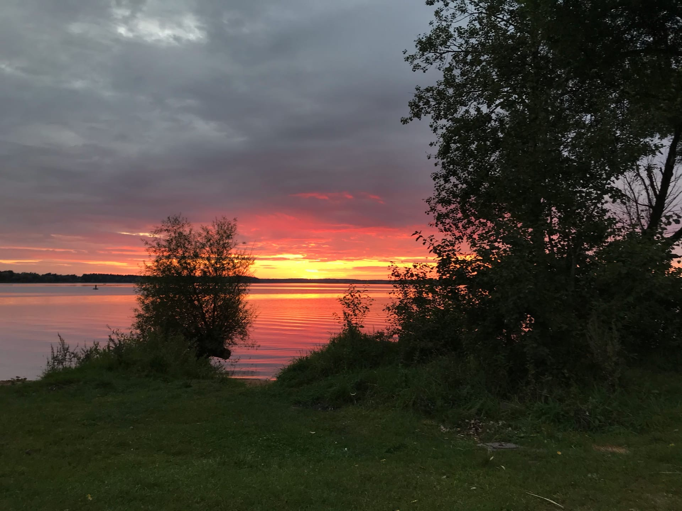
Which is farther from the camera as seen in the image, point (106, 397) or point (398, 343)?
point (398, 343)

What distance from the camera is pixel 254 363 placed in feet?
84.6

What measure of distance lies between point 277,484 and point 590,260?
27.7 feet

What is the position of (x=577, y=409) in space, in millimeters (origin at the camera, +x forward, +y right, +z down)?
(8219, 4174, 2715)

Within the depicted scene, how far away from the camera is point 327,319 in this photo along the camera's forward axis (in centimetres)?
4831

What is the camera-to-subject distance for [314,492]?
541 centimetres

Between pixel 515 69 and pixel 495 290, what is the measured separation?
7358 mm

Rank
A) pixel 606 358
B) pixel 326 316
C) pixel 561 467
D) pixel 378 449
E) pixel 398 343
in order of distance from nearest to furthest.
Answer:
pixel 561 467 < pixel 378 449 < pixel 606 358 < pixel 398 343 < pixel 326 316

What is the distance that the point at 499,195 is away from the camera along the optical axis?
11492mm

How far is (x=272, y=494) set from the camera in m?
5.33

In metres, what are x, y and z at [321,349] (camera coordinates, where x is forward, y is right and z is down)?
(14.18, -0.60, 2.87)

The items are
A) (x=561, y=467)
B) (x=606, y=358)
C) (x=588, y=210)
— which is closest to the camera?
(x=561, y=467)

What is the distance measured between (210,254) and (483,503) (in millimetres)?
23579

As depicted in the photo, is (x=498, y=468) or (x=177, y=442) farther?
(x=177, y=442)

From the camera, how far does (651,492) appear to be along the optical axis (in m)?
5.23

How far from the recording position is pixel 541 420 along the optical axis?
26.8 feet

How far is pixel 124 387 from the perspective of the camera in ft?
39.4

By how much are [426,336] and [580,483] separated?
6.71 m

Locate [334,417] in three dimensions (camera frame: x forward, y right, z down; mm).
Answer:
(9391, -132, 3273)

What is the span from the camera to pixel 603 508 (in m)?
4.86

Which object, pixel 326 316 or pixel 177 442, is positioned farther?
pixel 326 316

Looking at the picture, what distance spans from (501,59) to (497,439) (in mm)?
10601

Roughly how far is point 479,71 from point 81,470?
13.8 metres
